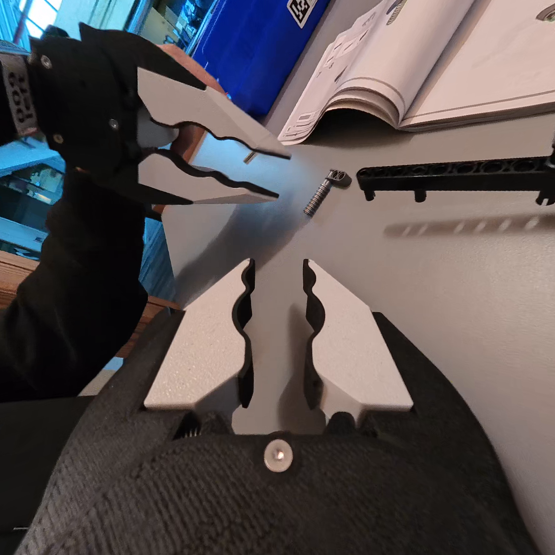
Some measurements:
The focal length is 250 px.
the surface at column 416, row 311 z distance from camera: 0.11 metres.
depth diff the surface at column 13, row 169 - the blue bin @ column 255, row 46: 4.15 metres.
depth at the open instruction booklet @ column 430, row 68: 0.14 metres.
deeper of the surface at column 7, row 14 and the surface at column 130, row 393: The surface at column 7, row 14.
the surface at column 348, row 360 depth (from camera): 0.07 metres.
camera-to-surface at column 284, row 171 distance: 0.26 metres.
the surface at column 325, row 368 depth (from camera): 0.07 metres.
